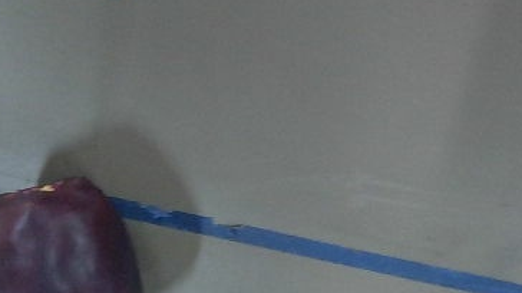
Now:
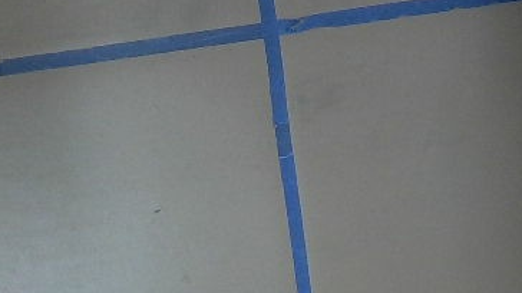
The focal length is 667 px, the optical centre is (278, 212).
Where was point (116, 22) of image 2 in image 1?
[404, 233]
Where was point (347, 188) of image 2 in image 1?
out of view
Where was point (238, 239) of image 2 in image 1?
out of view
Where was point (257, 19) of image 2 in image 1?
out of view
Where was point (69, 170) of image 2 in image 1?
out of view
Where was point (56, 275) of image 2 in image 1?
out of view
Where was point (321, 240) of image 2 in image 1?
out of view
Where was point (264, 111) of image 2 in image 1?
out of view
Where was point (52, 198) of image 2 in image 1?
out of view
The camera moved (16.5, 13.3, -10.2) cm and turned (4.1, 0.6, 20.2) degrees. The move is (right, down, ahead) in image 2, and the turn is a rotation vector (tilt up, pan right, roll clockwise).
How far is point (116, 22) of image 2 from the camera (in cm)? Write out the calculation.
Same point in image 1: (404, 233)
Lens distortion: small
Corrected for the turn = (404, 233) rotated by (-4.1, -0.6, -20.2) degrees = (405, 236)
Parallax in x = 405 - 116 = 289 px
Pixels from centre = 405 - 278 = 127 px
Depth = (focal length · move right - pixels from centre · move ahead) / parallax = (667 · 16.5 - 127 · (-10.2)) / 289 = (11005.5 - (-1295.4)) / 289 = 12300.9 / 289 = 42.6 cm
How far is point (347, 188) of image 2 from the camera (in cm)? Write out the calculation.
Same point in image 1: out of view, so can't triangulate
Estimated depth ≈ 46.1 cm
